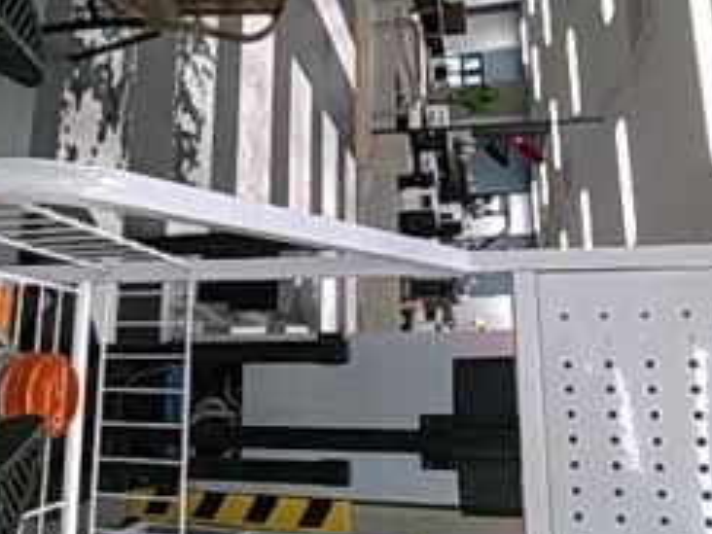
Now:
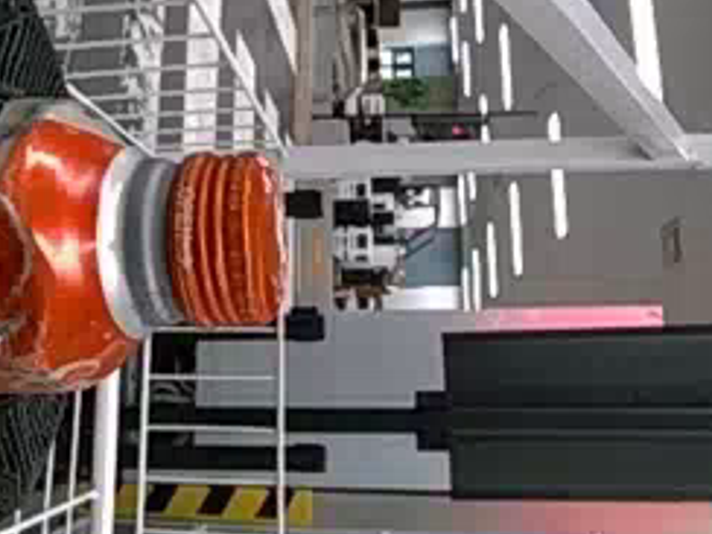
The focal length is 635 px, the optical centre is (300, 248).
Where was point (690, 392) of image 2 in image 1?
hidden
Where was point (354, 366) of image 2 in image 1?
[384, 385]
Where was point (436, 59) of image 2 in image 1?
[506, 63]
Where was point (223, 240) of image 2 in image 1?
[24, 391]
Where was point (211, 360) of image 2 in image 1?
[255, 381]
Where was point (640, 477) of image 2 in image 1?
hidden
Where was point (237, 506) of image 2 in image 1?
[280, 515]
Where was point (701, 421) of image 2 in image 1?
hidden
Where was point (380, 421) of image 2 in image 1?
[392, 441]
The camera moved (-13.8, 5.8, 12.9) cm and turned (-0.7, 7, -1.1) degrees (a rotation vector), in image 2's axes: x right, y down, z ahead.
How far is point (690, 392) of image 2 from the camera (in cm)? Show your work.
Same point in image 1: hidden, so can't triangulate
Depth ≈ 115.3 cm
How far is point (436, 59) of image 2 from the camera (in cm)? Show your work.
Same point in image 1: (506, 63)
Lens distortion: small
Without the rotation = (506, 63) rotated by (0.7, -7, 1.1) degrees = (427, 64)
Disparity in x = 427 - 436 = -9 px, too small to triangulate
Depth ≈ 812.2 cm
